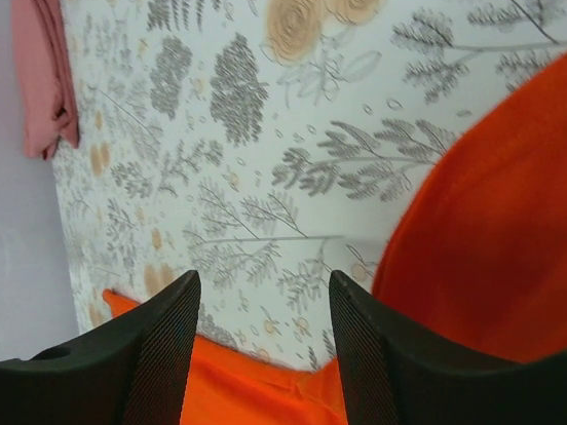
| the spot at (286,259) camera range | 231 mm |
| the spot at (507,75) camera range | 133 mm |
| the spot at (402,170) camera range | 167 mm |
